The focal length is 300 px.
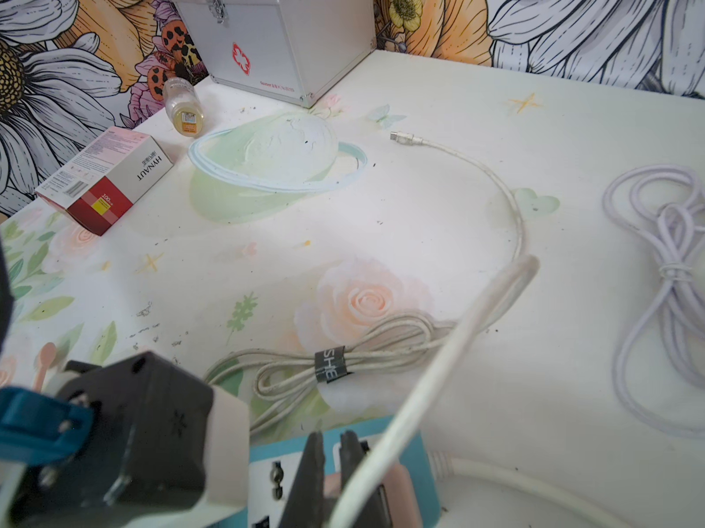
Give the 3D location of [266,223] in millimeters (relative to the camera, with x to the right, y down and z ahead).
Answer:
(-91, -39, 307)

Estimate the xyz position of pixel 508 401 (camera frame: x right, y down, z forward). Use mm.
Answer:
(94, 78, 184)

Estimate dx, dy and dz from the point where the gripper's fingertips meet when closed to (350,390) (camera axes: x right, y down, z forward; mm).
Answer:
(4, 27, 109)

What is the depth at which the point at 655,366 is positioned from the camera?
0.600 feet

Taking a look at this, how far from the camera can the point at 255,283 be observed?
10.50 inches

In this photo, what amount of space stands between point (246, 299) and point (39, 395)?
0.192m

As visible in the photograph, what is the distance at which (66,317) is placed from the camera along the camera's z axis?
28.3 centimetres

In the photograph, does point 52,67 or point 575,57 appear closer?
point 575,57

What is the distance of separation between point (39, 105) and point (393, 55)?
1.814 ft

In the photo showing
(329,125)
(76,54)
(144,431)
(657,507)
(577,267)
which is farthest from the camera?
(76,54)

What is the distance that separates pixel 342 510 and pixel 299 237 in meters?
0.242

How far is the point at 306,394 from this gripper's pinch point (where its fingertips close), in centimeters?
12.0

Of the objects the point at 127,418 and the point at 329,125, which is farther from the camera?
the point at 329,125

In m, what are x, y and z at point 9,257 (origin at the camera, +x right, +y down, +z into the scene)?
(-0.450, -0.008, 0.355)

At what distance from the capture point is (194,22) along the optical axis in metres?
0.436

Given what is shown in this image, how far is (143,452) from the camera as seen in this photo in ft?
0.217

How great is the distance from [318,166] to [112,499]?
1.057 feet

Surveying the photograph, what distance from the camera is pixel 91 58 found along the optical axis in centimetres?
46.5

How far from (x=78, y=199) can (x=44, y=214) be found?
157 millimetres

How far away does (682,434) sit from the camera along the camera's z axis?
16.4cm

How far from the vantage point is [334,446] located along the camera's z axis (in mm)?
137

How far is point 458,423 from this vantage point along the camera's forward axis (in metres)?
0.181

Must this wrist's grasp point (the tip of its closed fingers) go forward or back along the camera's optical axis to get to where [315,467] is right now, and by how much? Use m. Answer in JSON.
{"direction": "back", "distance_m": 0.019}

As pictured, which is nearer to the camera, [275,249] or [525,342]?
[525,342]

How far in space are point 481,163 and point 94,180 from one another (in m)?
0.432

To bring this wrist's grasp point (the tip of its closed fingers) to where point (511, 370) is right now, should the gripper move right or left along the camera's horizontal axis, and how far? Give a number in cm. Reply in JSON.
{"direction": "right", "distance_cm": 10.6}

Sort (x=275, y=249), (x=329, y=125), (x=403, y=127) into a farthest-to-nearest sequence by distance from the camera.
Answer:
(x=329, y=125)
(x=403, y=127)
(x=275, y=249)
